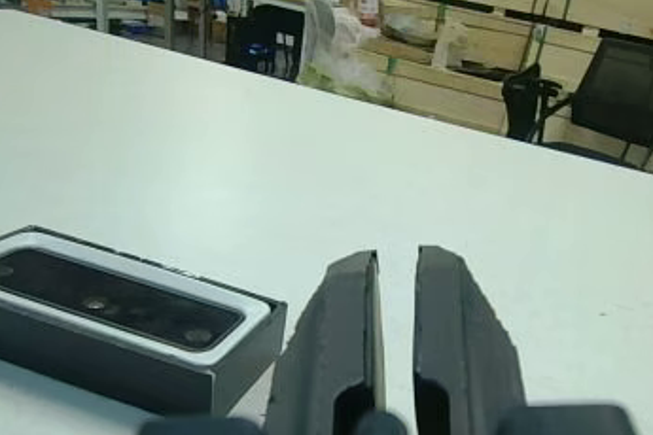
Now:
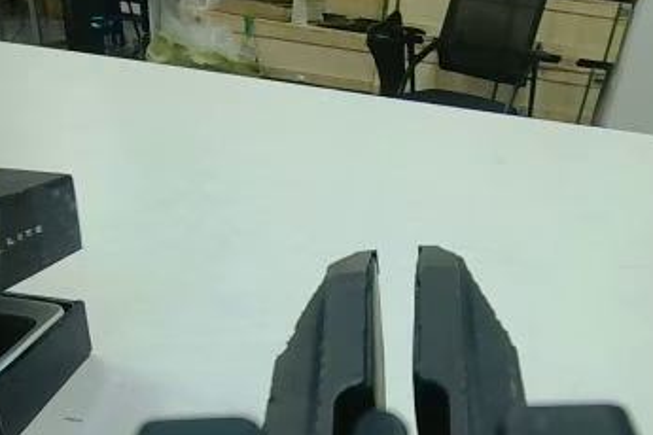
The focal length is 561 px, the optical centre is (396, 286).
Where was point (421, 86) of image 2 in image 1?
[549, 138]
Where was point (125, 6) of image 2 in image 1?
[281, 37]
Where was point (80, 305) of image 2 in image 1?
[281, 305]
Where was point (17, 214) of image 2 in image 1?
moved
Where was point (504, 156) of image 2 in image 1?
out of view
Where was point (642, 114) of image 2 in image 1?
out of view
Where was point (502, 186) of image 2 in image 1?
out of view
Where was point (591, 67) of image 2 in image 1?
out of view
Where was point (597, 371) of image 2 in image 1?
out of view
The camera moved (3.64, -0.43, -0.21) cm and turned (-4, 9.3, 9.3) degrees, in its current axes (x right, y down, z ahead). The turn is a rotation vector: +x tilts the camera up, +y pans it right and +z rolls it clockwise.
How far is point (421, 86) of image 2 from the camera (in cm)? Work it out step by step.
Match in image 1: (549, 138)
Lens distortion: small
With the camera's turn undone = (549, 138) rotated by (4, -9.3, -9.3) degrees = (429, 84)
Shift in x = 429 - 421 = 8 px, too small to triangulate
Depth ≈ 267.5 cm
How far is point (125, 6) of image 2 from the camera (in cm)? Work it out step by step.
Match in image 1: (281, 37)
Lens distortion: small
With the camera's turn undone = (281, 37) rotated by (4, -9.3, -9.3) degrees = (130, 5)
Shift in x = 130 - 125 = 5 px, too small to triangulate
Depth ≈ 321.6 cm
